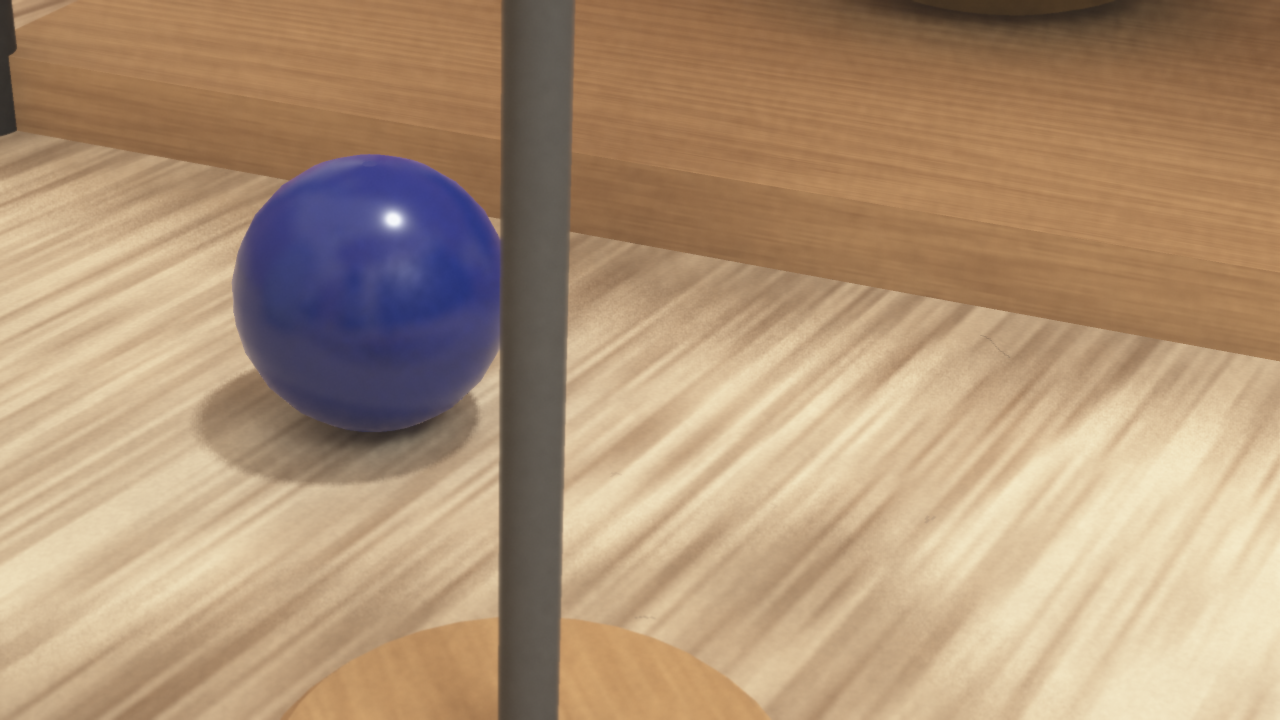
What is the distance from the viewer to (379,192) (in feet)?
0.883

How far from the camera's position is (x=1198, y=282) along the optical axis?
0.319m

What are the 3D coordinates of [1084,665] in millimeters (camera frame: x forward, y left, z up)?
(244, -55, -38)

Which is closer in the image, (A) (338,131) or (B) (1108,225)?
(B) (1108,225)

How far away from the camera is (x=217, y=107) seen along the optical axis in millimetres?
370

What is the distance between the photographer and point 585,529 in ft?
0.876

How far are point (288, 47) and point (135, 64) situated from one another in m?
0.030

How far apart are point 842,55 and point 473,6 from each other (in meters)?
0.080

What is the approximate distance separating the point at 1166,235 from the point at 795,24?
4.68 inches

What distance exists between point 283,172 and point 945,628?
175mm

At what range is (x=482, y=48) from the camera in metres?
0.396

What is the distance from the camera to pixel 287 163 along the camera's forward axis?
14.56 inches

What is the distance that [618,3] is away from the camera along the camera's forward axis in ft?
1.399

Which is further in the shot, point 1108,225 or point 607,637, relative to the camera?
point 1108,225

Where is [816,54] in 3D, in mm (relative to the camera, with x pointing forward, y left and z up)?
(401, -36, 62)

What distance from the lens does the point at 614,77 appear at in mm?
384

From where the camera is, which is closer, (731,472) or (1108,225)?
(731,472)

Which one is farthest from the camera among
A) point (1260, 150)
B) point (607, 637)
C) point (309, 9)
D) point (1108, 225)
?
point (309, 9)

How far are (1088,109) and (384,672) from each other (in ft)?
0.688

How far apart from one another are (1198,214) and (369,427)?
0.148 meters

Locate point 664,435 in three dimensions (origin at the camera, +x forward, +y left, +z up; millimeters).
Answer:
(291, -4, -11)

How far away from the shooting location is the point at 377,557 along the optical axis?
259 millimetres

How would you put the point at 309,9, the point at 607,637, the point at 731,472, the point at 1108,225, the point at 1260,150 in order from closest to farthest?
the point at 607,637, the point at 731,472, the point at 1108,225, the point at 1260,150, the point at 309,9
